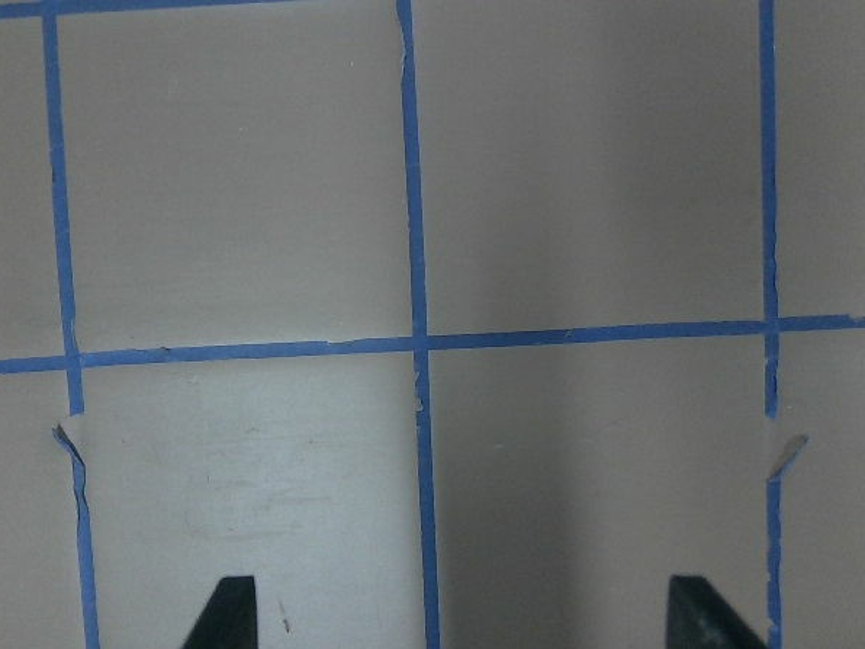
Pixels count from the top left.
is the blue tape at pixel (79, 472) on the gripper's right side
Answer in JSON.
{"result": false}
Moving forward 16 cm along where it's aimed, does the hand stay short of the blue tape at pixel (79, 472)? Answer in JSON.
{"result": true}
